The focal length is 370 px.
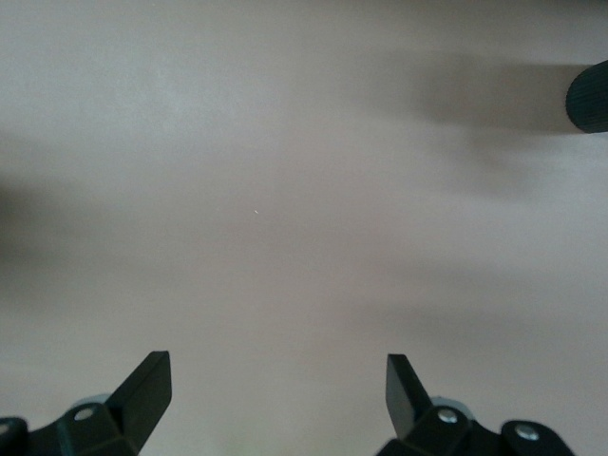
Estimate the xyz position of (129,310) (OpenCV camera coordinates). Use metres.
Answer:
(-0.297, 0.136, 0.614)

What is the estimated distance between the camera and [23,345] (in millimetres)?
634

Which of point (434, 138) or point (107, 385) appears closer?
point (434, 138)

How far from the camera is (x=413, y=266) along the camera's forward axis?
58.1 centimetres

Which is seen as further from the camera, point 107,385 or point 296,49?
point 107,385

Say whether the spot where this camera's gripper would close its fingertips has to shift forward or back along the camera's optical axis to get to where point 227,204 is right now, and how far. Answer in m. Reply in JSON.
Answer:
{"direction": "forward", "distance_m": 0.414}

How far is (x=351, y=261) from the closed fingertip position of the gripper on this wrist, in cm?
42.9

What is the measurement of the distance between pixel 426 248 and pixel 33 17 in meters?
0.687

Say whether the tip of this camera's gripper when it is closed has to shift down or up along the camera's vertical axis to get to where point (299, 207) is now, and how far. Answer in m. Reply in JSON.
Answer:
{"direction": "up", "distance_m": 0.094}

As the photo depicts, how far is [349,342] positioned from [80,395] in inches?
19.11

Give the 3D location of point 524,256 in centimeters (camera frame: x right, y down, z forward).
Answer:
(34.2, 4.3, 57.1)

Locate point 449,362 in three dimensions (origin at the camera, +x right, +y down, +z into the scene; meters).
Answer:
(0.237, 0.220, 0.605)

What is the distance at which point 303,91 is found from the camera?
0.544 m

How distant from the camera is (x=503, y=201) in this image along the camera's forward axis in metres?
0.558

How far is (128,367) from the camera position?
0.632m

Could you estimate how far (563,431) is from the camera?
617 mm

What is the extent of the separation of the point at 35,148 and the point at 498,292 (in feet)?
2.522

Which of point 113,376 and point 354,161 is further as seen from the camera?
point 113,376

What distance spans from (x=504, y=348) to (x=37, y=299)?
2.579 ft

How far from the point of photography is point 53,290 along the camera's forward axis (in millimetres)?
615

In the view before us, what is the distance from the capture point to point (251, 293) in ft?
1.968

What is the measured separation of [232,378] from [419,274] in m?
0.360

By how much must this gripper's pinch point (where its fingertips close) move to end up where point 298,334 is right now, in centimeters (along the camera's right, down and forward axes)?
(-0.2, 11.5, 44.5)

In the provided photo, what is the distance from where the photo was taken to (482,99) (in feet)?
1.756

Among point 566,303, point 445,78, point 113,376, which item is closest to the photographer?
point 445,78

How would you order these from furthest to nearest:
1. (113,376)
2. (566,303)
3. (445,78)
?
1. (113,376)
2. (566,303)
3. (445,78)

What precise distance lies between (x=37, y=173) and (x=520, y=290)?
792 mm
